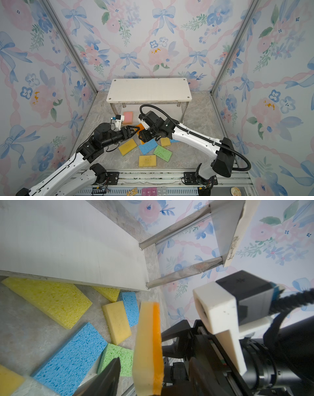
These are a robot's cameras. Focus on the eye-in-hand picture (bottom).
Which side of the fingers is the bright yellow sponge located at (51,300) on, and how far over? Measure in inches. I'd say 7.8 in left.
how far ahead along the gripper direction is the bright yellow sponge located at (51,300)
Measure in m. Still 0.126 m.
